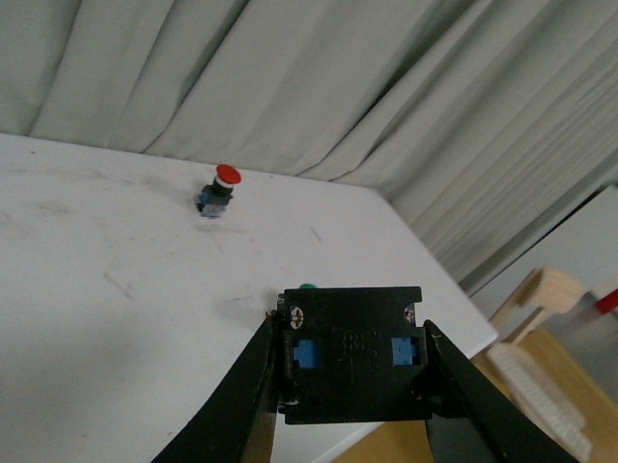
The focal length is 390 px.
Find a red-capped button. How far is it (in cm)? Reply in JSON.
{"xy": [228, 174], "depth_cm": 53.5}
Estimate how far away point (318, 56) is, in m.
0.570
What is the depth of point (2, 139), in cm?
44.1
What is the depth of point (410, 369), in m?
0.084
